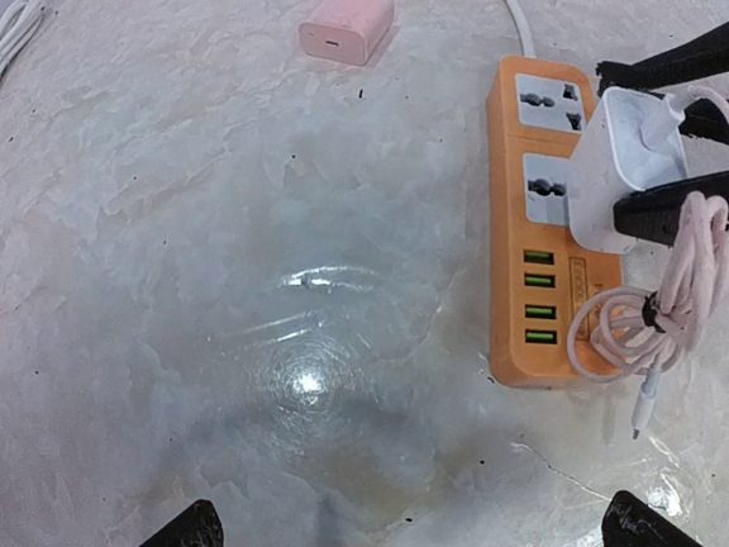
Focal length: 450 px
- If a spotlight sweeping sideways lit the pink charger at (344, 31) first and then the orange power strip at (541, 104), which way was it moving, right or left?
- right
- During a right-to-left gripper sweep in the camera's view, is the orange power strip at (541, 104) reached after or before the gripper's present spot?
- before
